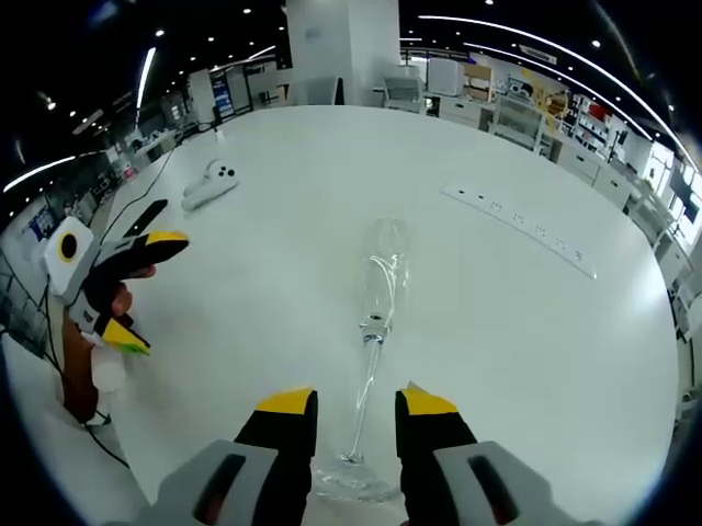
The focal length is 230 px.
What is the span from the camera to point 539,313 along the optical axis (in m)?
0.198

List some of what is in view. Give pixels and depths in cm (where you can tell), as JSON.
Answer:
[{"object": "glass", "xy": [378, 329]}, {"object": "white bench", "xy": [527, 329], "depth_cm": 18.9}]

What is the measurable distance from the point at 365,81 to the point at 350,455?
2.924 meters

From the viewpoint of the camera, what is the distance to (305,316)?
21.4 centimetres

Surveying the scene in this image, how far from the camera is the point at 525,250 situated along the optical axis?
0.853 ft

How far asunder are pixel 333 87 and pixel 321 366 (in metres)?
1.741

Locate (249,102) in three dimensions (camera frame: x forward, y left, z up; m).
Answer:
(3.821, 2.433, 4.128)

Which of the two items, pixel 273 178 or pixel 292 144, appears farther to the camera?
pixel 292 144

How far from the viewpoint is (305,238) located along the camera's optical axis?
11.14 inches

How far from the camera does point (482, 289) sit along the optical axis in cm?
22.3

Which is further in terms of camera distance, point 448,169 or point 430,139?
point 430,139

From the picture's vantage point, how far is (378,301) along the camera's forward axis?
221 mm

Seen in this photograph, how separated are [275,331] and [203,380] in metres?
0.090

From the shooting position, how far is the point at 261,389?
16.9cm

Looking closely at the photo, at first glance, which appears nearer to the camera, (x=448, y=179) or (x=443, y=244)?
(x=443, y=244)

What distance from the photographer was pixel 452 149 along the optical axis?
496 mm

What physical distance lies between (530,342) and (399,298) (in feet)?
0.489

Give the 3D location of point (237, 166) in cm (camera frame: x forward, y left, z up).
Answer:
(47.8, 29.2, 28.4)
